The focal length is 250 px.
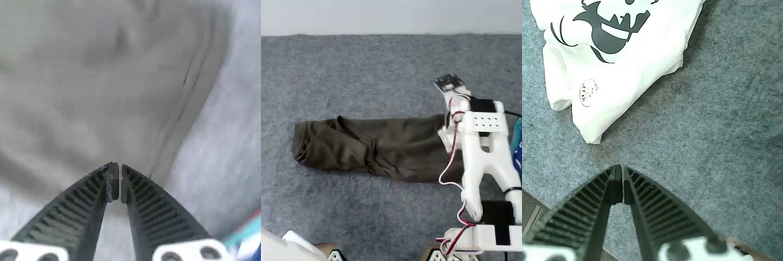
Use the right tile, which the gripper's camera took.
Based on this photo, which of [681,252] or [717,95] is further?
[717,95]

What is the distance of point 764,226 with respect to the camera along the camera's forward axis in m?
0.218

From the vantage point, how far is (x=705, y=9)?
9.11 inches

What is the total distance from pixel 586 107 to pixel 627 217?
11.0cm

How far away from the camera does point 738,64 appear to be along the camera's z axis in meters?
0.228

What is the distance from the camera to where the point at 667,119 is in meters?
0.233

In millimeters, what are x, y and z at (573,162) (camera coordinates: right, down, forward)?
(-79, 33, 244)

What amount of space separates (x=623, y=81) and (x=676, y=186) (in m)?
0.105

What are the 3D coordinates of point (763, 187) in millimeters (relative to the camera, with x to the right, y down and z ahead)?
(93, 49, 220)

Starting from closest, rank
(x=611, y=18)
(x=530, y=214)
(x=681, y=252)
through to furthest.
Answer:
1. (x=681, y=252)
2. (x=611, y=18)
3. (x=530, y=214)

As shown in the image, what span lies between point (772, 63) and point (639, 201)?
18.7 cm

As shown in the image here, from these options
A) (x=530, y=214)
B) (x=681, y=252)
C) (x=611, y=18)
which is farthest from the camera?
(x=530, y=214)

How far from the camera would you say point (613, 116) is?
0.220 metres

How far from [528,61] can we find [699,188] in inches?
8.49

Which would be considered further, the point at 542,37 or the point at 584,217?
the point at 542,37

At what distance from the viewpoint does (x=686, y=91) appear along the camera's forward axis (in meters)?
0.233

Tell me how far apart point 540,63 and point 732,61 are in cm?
19.1

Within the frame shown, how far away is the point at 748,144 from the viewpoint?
0.732ft

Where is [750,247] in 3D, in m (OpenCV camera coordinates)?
(0.082, 0.099, 0.219)

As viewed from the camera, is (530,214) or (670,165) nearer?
(670,165)

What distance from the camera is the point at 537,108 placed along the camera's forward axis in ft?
0.828

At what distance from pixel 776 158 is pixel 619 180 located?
0.156m

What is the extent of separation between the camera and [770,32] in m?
0.225
